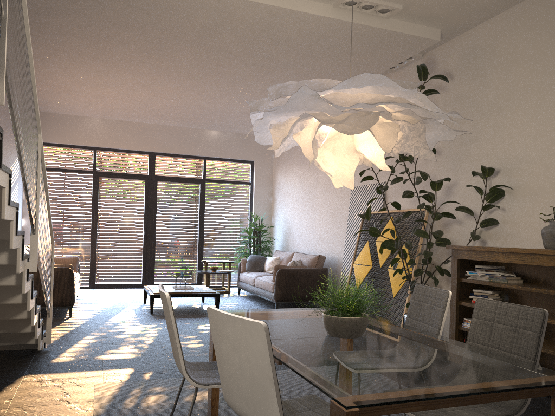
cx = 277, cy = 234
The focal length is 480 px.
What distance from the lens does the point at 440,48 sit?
5744 millimetres

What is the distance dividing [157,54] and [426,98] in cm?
471

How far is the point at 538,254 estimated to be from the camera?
3896 mm

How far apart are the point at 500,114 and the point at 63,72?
5723 mm

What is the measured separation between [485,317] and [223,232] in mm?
8763

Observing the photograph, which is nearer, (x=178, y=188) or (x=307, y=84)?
(x=307, y=84)

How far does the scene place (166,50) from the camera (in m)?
5.83

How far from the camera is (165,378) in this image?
3.97m

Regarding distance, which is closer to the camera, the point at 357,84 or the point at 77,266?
the point at 357,84

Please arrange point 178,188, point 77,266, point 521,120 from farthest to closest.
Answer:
point 178,188 → point 77,266 → point 521,120

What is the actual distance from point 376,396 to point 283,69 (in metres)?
5.56

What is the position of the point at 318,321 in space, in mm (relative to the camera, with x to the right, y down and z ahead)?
(243, 511, 2817)

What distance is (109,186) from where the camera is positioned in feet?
32.9

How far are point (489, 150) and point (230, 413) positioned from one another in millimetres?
3692

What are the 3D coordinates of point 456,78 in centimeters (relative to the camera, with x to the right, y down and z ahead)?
(204, -177, 546)

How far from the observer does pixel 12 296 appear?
3.68 metres

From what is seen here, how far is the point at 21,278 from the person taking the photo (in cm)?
344

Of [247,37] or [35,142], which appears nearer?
[35,142]

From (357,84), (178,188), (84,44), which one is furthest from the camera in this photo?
(178,188)

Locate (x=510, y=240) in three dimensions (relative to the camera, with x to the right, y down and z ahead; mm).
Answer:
(2275, 57, 4679)

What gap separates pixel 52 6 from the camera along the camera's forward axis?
15.7 feet

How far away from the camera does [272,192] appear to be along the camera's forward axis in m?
11.1

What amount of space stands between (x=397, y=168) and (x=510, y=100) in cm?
195
